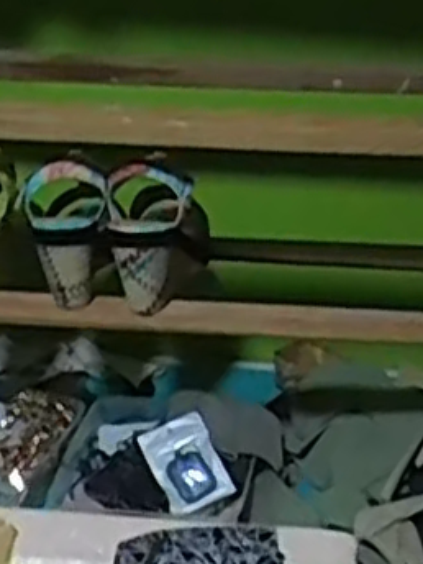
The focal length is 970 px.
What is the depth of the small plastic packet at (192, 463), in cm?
100.2
